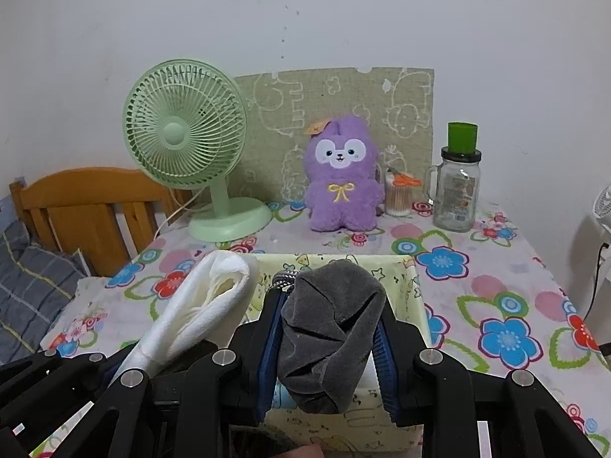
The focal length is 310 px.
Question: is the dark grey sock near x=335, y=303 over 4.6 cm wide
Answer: nope

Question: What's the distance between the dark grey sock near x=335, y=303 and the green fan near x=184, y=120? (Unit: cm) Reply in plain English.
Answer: About 41 cm.

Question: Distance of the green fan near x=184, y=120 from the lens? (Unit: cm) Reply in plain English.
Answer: The green fan near x=184, y=120 sits about 40 cm away.

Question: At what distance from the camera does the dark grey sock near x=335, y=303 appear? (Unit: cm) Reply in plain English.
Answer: 9 cm, roughly.

